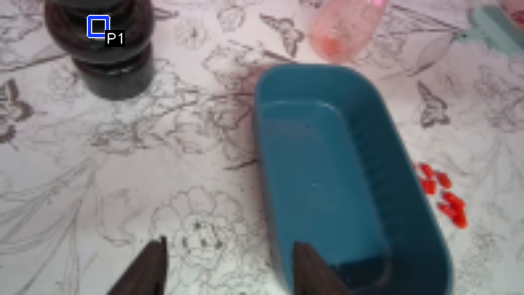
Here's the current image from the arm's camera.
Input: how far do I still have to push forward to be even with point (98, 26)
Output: 0.168 metres.
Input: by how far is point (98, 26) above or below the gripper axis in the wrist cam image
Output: Up: 0.056 metres.
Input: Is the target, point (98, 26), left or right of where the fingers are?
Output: Left.
